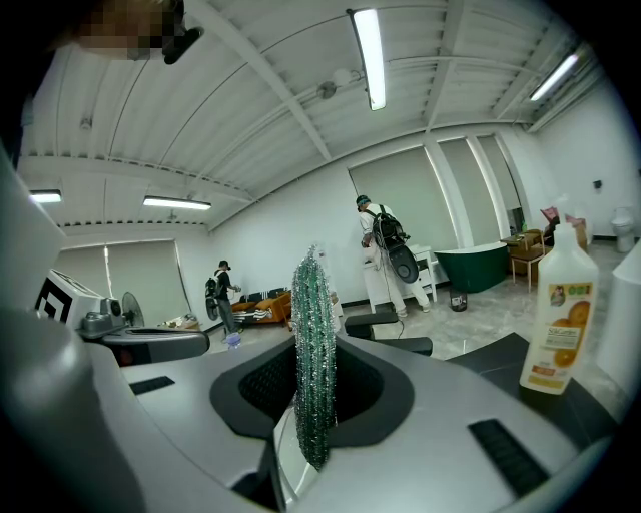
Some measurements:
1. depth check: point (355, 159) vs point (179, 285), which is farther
Point (179, 285).
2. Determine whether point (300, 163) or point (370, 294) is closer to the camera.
Point (370, 294).
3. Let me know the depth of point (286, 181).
2.78 meters.
